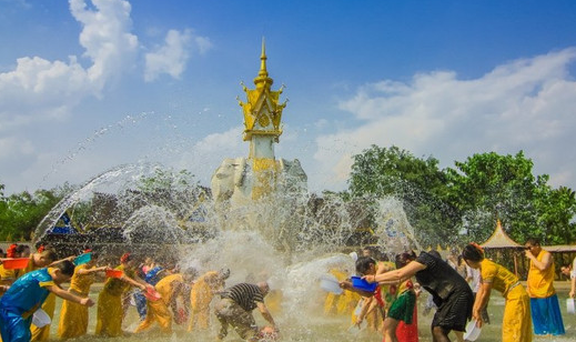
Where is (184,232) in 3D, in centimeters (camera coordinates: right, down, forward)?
(-409, 244, 2146)

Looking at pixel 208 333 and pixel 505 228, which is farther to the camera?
pixel 505 228

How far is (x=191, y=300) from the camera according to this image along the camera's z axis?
10.4 metres

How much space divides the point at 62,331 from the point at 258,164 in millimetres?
13874

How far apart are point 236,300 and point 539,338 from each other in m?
5.29

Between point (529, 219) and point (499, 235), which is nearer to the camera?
point (499, 235)

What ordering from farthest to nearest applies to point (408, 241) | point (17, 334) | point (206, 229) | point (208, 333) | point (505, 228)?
point (505, 228) > point (408, 241) > point (206, 229) > point (208, 333) > point (17, 334)

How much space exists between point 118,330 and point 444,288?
6.16 m

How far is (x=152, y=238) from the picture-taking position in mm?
31382

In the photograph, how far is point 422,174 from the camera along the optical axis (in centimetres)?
4866

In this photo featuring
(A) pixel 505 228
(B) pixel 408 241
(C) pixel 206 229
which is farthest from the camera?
(A) pixel 505 228

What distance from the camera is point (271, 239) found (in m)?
20.3

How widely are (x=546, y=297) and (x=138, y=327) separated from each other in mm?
7522

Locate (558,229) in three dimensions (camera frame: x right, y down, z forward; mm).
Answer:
(20451, 4430, 42521)

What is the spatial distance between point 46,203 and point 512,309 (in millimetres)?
69210

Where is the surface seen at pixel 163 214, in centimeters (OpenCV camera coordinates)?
(-471, 166, 2052)

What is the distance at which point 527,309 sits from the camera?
7.57 meters

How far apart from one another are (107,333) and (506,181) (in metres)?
39.5

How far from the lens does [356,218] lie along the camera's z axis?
29.3m

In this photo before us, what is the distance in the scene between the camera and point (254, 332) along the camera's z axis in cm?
860

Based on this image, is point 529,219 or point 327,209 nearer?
point 327,209

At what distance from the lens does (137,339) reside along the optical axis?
9.70 meters

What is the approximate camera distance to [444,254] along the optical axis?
30.1 meters
